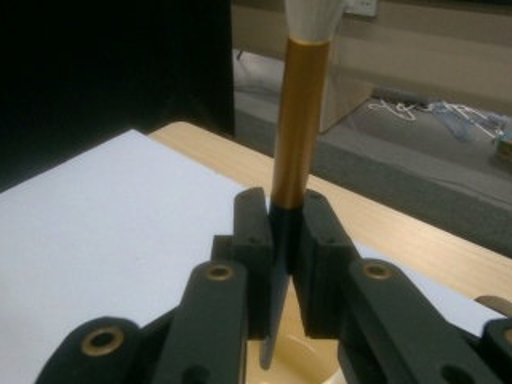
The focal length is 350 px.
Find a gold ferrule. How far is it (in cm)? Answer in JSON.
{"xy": [308, 56], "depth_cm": 6.8}
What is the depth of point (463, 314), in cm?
30.8
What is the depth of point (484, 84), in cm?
128.8
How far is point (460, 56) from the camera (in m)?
1.287
